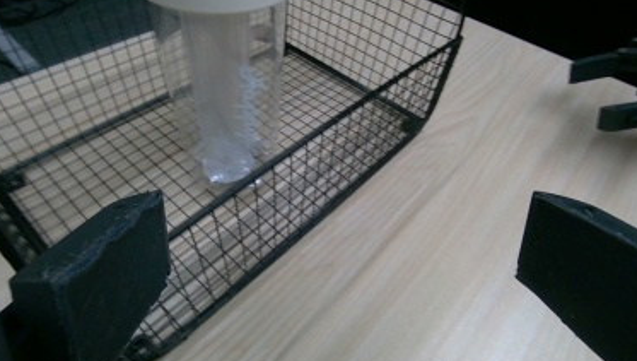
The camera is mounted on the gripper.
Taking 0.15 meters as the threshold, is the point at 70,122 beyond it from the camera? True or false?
true
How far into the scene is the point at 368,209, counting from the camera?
0.306 meters
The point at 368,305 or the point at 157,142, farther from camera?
the point at 157,142
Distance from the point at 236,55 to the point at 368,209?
0.167 meters
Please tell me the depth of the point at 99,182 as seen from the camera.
0.299 meters
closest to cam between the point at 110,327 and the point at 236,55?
the point at 110,327
